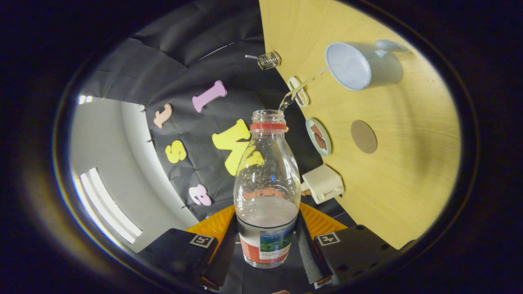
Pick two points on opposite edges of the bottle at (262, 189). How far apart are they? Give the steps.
Real span ≈ 5.5 cm
Opposite edges: (233, 189), (300, 189)
Span in the image = 300 - 233 = 67 px
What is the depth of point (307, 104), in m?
0.517
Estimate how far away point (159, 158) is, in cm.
104.9
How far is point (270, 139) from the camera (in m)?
0.102
